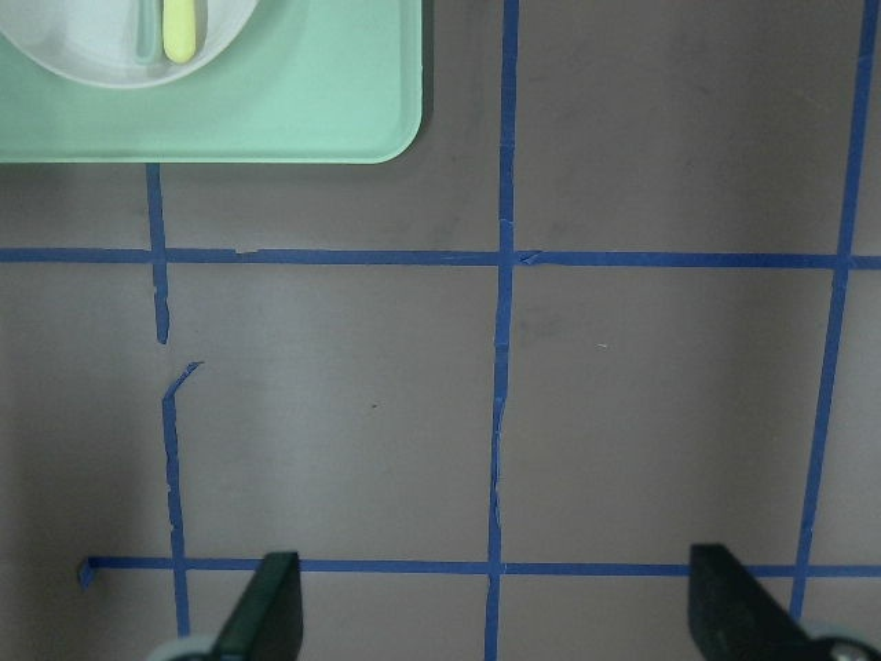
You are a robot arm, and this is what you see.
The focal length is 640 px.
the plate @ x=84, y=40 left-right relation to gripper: left
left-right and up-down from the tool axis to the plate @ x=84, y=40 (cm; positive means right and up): -25, 22
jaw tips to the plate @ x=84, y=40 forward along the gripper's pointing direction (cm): 28
